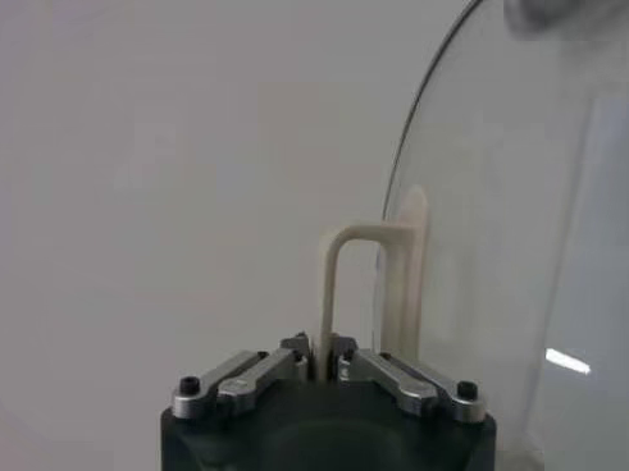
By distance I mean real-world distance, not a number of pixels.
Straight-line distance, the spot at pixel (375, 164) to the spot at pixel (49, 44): 510 millimetres.
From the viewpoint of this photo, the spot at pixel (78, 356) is 646 millimetres away.
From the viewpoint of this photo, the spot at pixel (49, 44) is 602 millimetres away.
